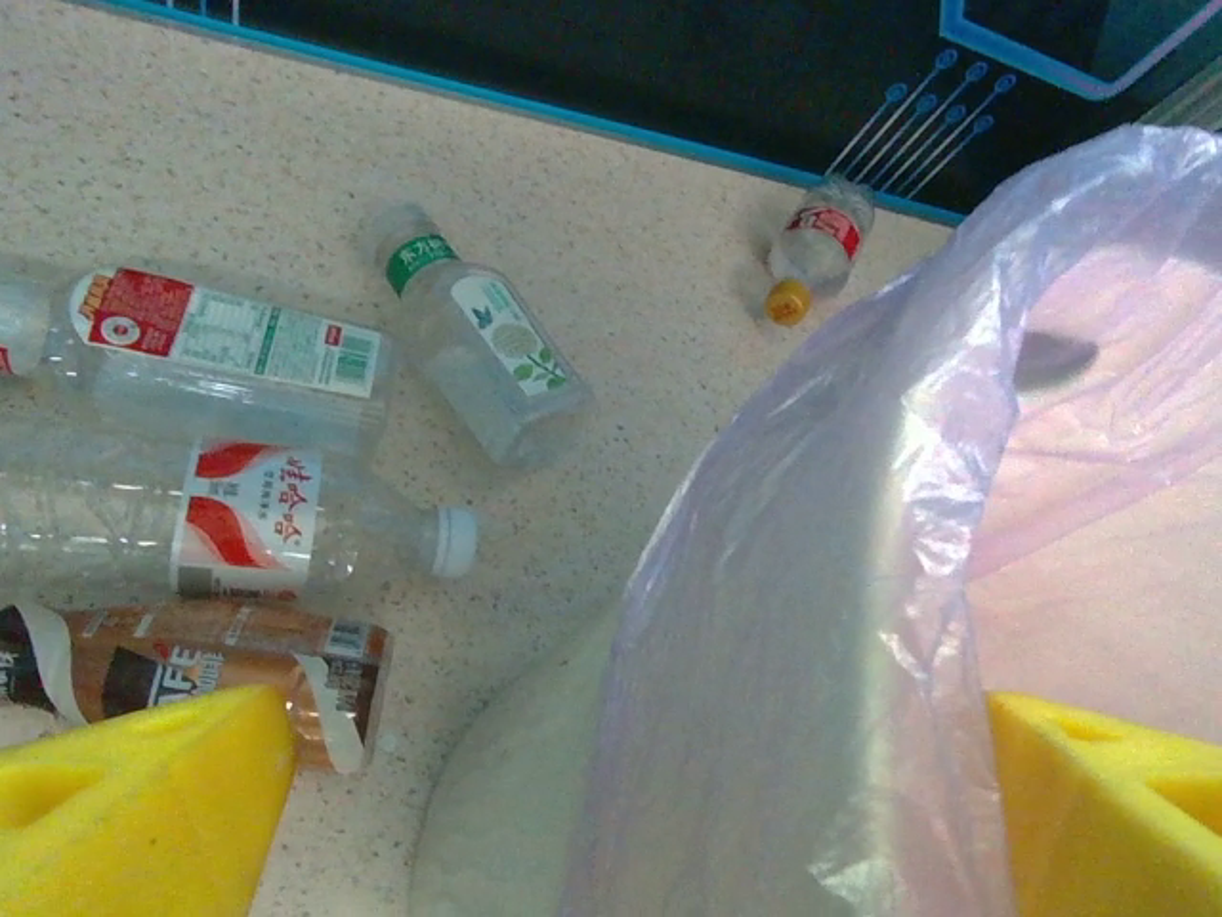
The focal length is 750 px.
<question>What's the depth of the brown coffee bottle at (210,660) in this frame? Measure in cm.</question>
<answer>Maybe 26 cm.</answer>
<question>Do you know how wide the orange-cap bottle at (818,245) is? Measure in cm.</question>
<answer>About 6 cm across.</answer>
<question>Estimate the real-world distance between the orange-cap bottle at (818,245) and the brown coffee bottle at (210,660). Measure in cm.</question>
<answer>Estimated: 46 cm.</answer>
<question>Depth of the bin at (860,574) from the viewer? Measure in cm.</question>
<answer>I'd estimate 8 cm.</answer>
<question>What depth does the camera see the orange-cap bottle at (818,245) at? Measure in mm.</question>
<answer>Estimated at 534 mm.</answer>
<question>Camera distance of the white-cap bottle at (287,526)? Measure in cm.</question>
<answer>It's about 29 cm away.</answer>
